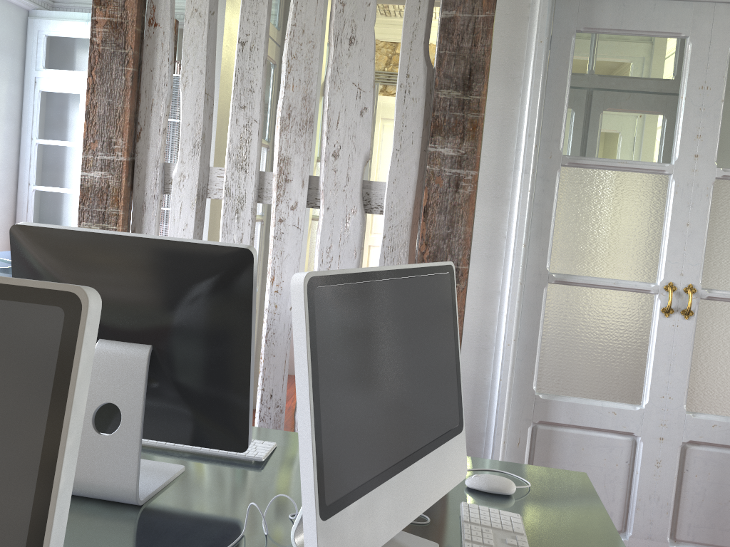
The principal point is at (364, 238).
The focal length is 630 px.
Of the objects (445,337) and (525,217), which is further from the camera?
(525,217)

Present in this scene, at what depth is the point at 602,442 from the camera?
2.22 m

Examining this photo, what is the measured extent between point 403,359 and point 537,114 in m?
1.36

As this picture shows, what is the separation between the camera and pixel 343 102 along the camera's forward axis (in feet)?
7.44

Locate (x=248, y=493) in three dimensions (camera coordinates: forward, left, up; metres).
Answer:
(1.23, 0.23, -0.50)

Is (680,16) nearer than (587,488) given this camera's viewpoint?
No

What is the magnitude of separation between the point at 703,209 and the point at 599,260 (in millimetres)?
377

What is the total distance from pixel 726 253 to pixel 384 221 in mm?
1168

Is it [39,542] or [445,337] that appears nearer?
[39,542]

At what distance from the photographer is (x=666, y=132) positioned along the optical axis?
215 centimetres

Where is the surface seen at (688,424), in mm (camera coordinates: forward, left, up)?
(2170, -1111, -642)

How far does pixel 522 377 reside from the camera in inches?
87.9

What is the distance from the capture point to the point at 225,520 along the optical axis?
1.12 meters

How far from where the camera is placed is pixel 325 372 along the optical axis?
85 cm

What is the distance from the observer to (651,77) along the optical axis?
2.15 metres

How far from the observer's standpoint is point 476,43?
84.9 inches

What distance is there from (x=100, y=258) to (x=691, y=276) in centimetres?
188

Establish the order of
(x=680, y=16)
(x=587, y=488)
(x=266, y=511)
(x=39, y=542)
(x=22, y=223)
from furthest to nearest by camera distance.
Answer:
(x=680, y=16)
(x=587, y=488)
(x=22, y=223)
(x=266, y=511)
(x=39, y=542)

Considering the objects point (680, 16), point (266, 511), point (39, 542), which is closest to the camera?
point (39, 542)

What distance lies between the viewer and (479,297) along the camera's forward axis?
219 centimetres

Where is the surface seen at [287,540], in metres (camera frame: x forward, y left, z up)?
(1.07, 0.13, -0.51)

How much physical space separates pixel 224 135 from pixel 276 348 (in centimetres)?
97

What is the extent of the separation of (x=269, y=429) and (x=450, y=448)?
22.4 inches
